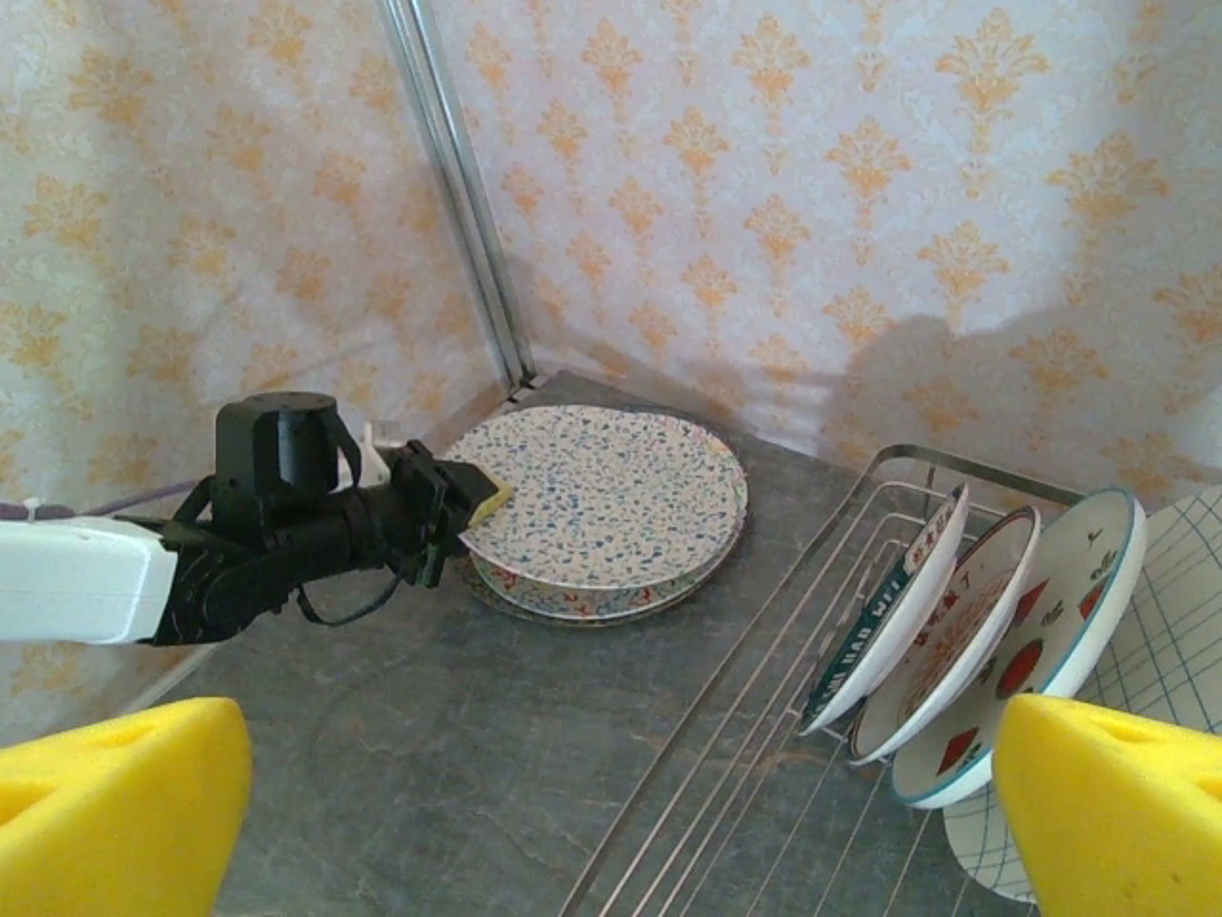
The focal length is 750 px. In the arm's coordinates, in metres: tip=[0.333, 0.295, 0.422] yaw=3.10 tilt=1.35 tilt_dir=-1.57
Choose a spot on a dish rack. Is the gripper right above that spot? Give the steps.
Dish rack: at (745, 816)
Where the gripper would land: below the picture
Gap right in the picture ≈ 0.012 m
Gap up in the picture ≈ 0.169 m
Picture right, in the arm's axes = (cos(yaw), sin(yaw)) = (cos(3.10), sin(3.10)) = (-0.999, 0.042)
Picture up, in the arm's axes = (-sin(yaw), cos(yaw)) = (-0.042, -0.999)
Move = gap right × picture right + gap up × picture up = 0.012 × (-0.999, 0.042) + 0.169 × (-0.042, -0.999) = (-0.019, -0.168) m
New position = tip + move = (0.333, 0.295) + (-0.019, -0.168) = (0.314, 0.127) m
Distance to move = √((-0.019)² + (-0.168)²) = 0.169 m
Lined up (within 0.02 m)? 0.169 ≥ 0.02, so no
